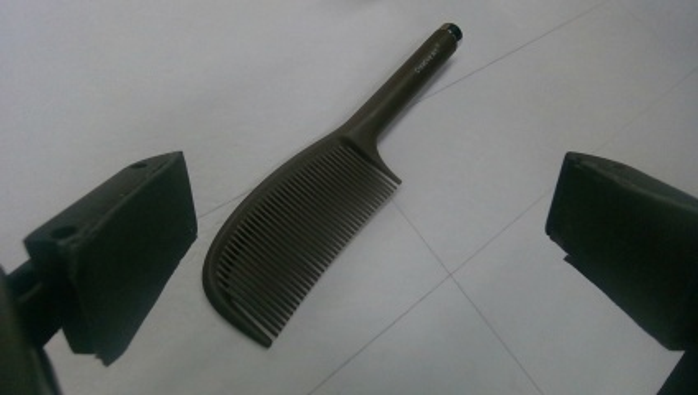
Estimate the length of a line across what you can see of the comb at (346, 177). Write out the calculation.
Actual span: about 4.9 cm
Edge pixels: (309, 147), (383, 207)
Apparent span = sqrt((383 - 309)^2 + (207 - 147)^2) = 95 px
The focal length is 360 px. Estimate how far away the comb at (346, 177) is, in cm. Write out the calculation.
Depth = focal length * actual span / apparent span = 360 * 4.9 / 95 = 18.6 cm
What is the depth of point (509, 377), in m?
0.170
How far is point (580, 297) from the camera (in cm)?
19.5
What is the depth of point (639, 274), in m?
0.068
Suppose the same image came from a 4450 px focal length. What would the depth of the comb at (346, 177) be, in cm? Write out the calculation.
Depth = focal length * actual span / apparent span = 4450 * 4.9 / 95 = 229.5 cm
